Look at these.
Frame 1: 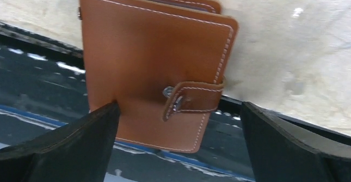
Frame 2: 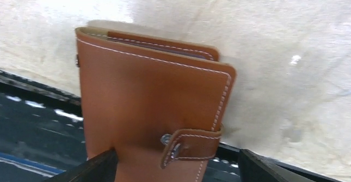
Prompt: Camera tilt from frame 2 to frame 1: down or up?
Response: Down

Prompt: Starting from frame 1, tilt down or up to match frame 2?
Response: Up

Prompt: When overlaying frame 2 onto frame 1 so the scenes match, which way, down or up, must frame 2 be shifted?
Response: Up

